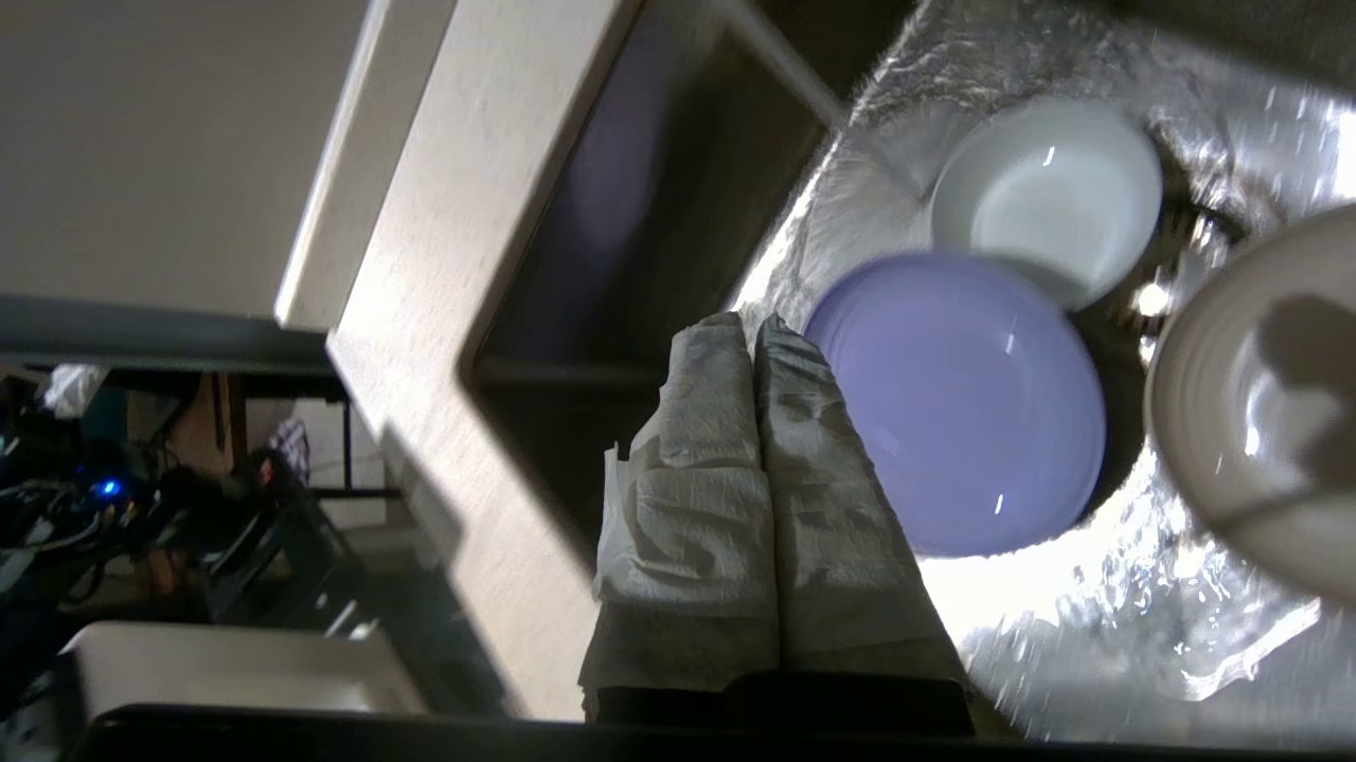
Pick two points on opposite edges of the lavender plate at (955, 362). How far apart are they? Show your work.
Actual size ≈ 17.8 cm
Endpoints: (902, 255), (1043, 538)
Size in the image = √((1043 - 902)² + (538 - 255)²) = 316 px
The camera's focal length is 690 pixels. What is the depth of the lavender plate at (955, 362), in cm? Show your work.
Distance = focal length · actual size / size in the image = 690 · 17.8 / 316 = 38.9 cm
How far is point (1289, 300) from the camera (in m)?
0.33
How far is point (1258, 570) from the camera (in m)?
0.35
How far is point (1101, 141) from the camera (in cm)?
38.4
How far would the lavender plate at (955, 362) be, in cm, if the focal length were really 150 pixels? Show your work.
Distance = focal length · actual size / size in the image = 150 · 17.8 / 316 = 8.4 cm
